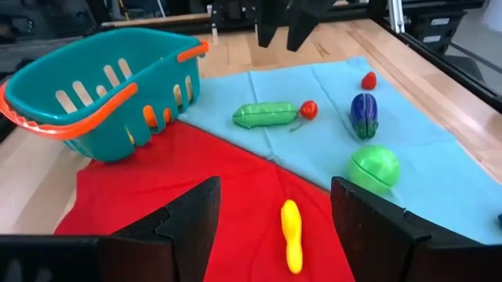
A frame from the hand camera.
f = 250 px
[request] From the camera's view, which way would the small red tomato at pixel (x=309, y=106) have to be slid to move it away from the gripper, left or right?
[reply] Right
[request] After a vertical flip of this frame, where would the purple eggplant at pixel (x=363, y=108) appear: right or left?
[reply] Right
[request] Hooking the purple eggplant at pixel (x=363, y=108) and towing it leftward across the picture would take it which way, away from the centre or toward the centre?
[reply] Toward the centre
